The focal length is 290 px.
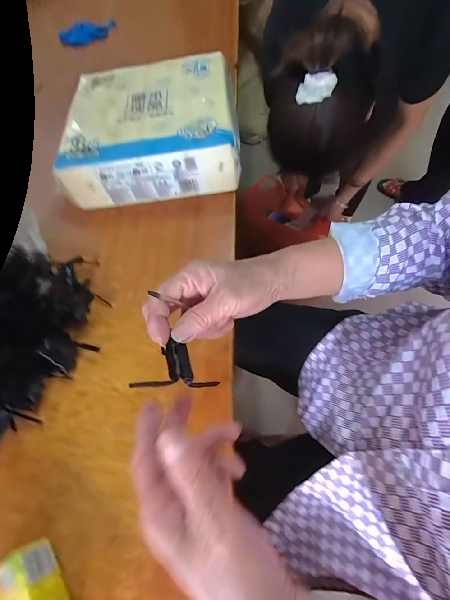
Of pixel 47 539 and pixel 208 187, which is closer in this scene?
pixel 47 539

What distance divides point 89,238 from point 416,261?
46.9 cm

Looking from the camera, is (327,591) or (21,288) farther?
(21,288)

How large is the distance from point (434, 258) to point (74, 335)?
45.0cm

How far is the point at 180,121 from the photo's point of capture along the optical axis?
459mm

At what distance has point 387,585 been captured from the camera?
30.5 centimetres

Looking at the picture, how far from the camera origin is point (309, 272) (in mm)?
290

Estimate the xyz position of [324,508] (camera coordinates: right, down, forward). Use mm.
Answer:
(124, 258, 355)

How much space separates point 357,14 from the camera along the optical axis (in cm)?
43.1

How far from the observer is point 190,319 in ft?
0.78

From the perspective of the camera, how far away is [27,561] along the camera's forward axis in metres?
0.26

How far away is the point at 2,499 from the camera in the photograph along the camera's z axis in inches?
12.63

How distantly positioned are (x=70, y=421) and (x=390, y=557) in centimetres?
38.8

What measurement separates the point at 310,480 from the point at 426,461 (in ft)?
0.57

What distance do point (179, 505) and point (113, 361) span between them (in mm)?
245

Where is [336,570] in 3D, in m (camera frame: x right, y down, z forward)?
(0.125, 0.303, 0.321)

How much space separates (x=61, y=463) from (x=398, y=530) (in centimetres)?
35.1

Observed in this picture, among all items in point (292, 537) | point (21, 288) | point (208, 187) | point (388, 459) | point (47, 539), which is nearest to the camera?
point (388, 459)

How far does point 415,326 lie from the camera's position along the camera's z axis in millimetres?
372

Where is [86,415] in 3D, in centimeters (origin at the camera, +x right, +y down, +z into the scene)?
(-17.2, 14.3, 35.4)

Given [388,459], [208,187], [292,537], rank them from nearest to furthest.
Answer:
[388,459] → [292,537] → [208,187]

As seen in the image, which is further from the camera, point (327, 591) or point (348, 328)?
point (348, 328)

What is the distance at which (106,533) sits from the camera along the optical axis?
296 mm
